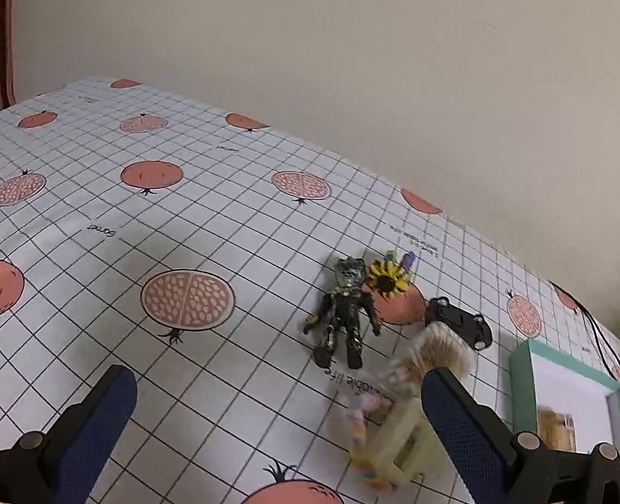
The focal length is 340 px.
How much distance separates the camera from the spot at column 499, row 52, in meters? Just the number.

0.349

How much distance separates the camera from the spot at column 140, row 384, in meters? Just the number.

0.183

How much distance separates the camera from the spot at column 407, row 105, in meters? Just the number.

0.439

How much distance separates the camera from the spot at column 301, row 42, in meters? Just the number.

0.451

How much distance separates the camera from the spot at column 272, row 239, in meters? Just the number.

0.317

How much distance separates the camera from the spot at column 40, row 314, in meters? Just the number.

0.188

